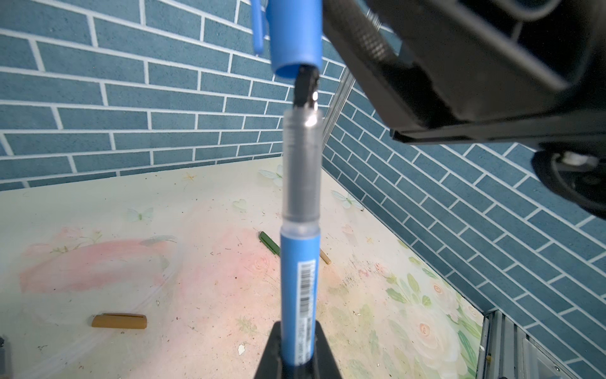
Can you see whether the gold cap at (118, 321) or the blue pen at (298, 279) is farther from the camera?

Of the pair the gold cap at (118, 321) and the blue pen at (298, 279), the one farther out is the gold cap.

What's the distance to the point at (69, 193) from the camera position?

Relative to the camera, the point at (69, 193) sits at a depth of 37.5 cm.

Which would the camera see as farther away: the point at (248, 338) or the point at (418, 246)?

Out of the point at (248, 338) and the point at (418, 246), the one further from the camera is the point at (418, 246).

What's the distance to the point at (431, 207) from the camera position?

The camera sees the point at (431, 207) at a depth of 63.9 cm.

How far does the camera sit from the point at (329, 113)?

From the viewpoint of this photo, the point at (329, 113) is 78.0 cm away.

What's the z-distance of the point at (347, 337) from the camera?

From where the picture was taken, the point at (347, 337) is about 37.7 cm away.

